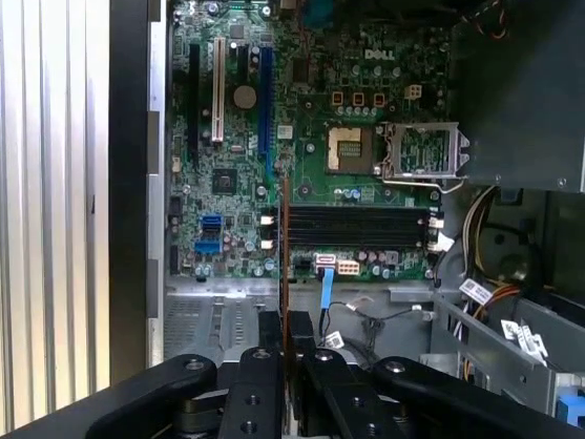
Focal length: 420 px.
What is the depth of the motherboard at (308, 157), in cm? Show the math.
Actual span ~ 22.9 cm
Opposite edges: (305, 279), (312, 12)
Span in pixels = sqrt((312 - 305)**2 + (279 - 12)**2) = 267 px
Distance from the camera = focal length * actual span / span in pixels = 420 * 22.9 / 267 = 36.0 cm
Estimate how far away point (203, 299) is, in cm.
37.2
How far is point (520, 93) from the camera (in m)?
0.286
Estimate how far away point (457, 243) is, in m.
0.388
